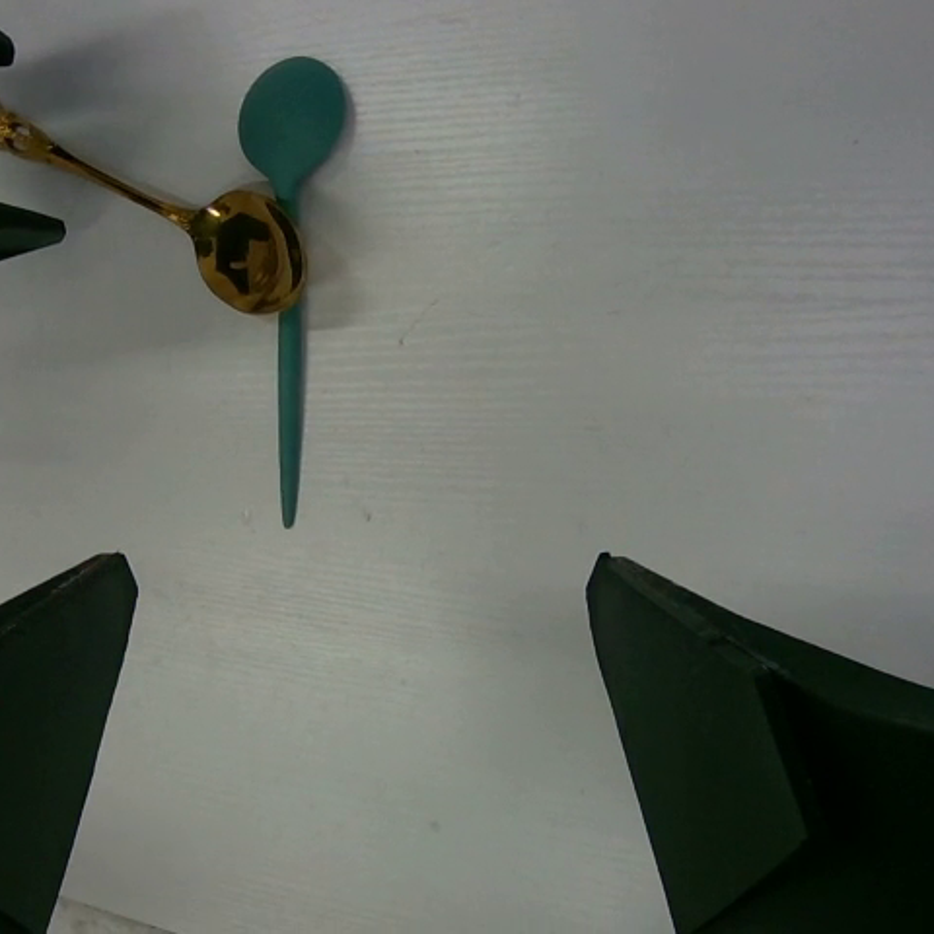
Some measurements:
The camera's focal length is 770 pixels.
Ignoring sideways offset, the teal spoon at <294, 107> is ahead of the fingertips along the approach axis by 0.191 meters.
In the left-right direction, the teal spoon at <294, 107> is displaced from the claw by 0.023 meters to the left.
